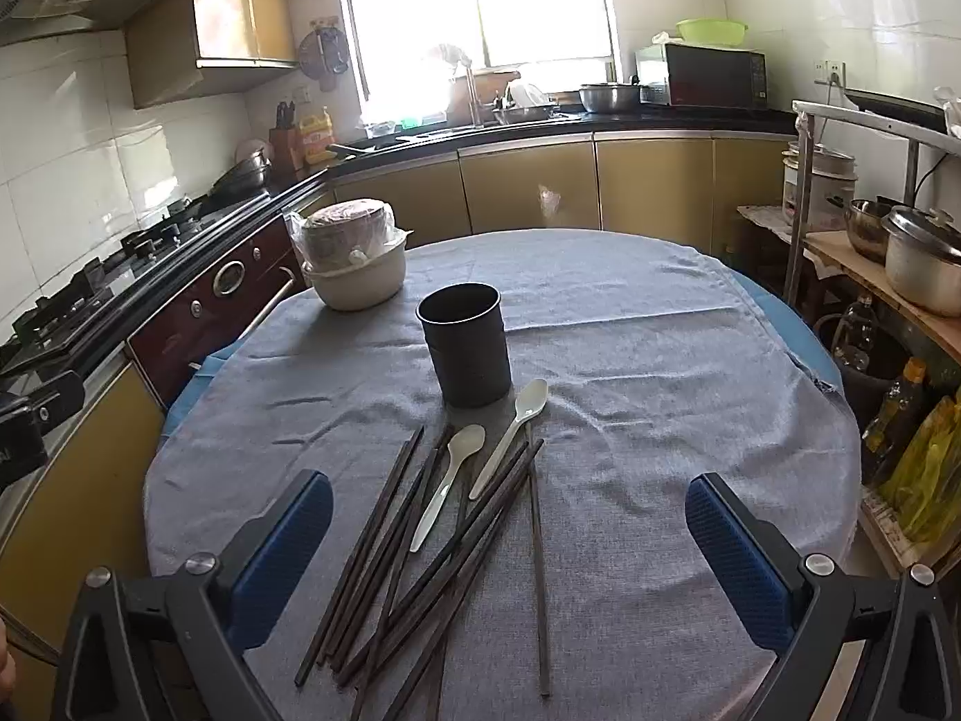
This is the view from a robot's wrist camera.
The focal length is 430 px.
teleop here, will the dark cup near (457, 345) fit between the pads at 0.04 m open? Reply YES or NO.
NO
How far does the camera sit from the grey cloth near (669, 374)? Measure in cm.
42.1 cm
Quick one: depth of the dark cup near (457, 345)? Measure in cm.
38.5 cm
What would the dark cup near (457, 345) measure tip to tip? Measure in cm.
12.3 cm
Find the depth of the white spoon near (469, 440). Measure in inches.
15.2 in
